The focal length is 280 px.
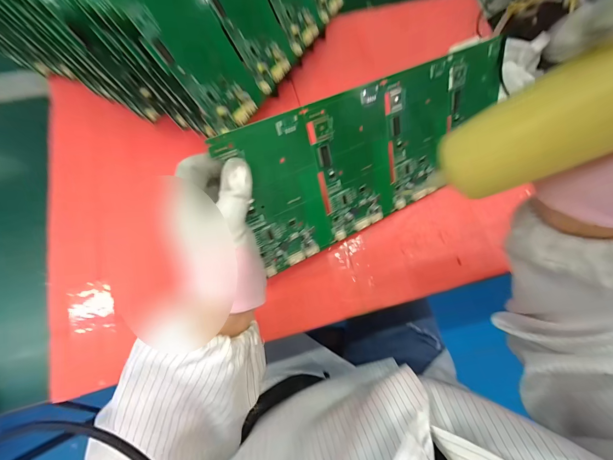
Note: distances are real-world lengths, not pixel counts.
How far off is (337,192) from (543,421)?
299 millimetres

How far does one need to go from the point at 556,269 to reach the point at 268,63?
346 millimetres

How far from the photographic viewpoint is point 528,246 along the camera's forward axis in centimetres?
19.3

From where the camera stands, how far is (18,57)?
0.37 m

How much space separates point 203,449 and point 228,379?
82 mm

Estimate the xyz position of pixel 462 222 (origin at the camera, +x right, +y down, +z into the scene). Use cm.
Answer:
(19.0, -0.9, 33.7)

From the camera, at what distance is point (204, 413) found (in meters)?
0.22

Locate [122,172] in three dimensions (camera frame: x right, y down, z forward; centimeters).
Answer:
(-23.6, -7.4, 35.4)

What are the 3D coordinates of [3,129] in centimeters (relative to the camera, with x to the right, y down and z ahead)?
(-45.6, -15.1, 41.5)

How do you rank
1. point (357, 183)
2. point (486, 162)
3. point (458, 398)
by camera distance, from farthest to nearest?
1. point (357, 183)
2. point (458, 398)
3. point (486, 162)

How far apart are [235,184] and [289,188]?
0.06 meters

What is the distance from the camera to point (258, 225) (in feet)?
0.82

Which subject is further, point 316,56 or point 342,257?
point 316,56

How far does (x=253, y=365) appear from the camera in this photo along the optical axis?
8.66 inches

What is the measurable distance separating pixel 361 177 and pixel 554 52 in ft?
0.56

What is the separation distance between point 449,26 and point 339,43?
0.17 metres

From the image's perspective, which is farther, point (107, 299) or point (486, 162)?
point (107, 299)

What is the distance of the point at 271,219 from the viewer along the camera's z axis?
0.26 meters

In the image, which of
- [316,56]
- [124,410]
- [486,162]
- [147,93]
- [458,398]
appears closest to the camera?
[486,162]

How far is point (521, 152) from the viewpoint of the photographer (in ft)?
0.48

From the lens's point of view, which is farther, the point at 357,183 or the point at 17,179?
the point at 17,179

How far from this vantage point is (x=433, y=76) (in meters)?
0.27

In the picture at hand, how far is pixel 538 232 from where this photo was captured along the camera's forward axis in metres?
0.19
